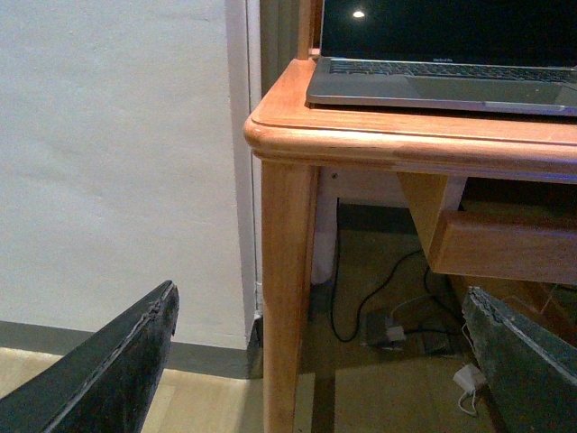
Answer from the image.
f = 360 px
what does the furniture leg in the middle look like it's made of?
Wood
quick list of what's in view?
A laptop on a desk, a pale wall, some cables and plugs near the floor, and two dark gripper fingers.
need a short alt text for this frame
Desk corner with laptop, cables underneath
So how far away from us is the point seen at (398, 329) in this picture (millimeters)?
About 1058 mm.
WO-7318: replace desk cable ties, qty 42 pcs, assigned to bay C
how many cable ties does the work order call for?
It calls for 42 pcs.
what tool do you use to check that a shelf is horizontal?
A spirit level
